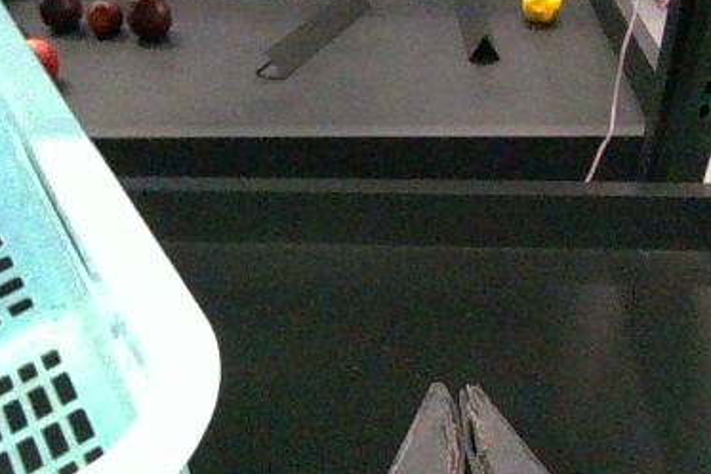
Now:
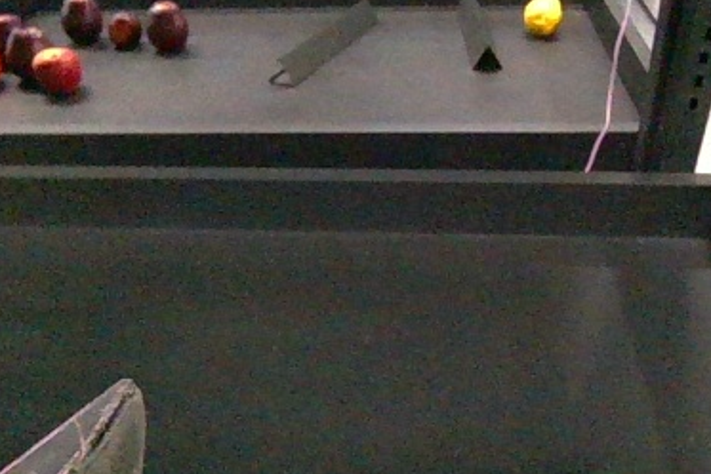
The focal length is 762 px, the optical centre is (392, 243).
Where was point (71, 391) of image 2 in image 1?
hidden
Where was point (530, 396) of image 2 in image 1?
[530, 433]
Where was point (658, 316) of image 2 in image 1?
[665, 340]
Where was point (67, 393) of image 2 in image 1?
hidden
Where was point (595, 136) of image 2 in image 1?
[599, 140]
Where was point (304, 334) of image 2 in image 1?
[290, 361]
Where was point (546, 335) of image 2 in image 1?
[546, 363]
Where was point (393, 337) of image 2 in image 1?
[385, 365]
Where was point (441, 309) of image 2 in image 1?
[436, 332]
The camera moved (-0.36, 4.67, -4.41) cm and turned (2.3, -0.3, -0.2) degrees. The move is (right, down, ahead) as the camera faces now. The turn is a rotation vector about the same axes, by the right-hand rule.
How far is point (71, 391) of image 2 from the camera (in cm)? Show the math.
In image 1: hidden, so can't triangulate
Estimated depth: about 66.3 cm
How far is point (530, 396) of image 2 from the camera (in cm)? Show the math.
In image 1: (530, 433)
Lens distortion: small
Without the rotation = (530, 433) rotated by (-2.3, 0.3, 0.2) degrees = (535, 467)
Parallax in y = 467 - 396 = 71 px
Pixels from centre = 467 - 243 = 224 px
Depth = (focal length * move down - pixels from centre * move ahead) / parallax = (762 * 4.67 - 224 * (-4.41)) / 71 = (3558.54 - (-987.84)) / 71 = 4546.38 / 71 = 64.0 cm
